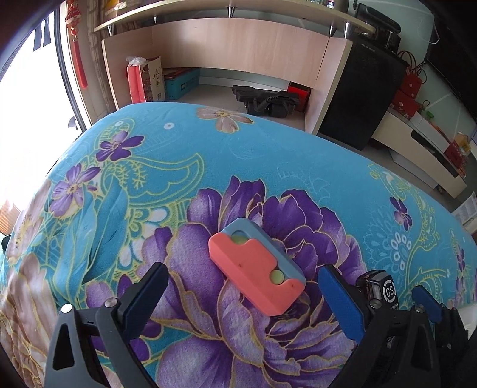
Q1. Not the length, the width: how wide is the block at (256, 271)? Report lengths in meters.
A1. 0.041 m.

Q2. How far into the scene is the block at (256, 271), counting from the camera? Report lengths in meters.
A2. 0.112 m.

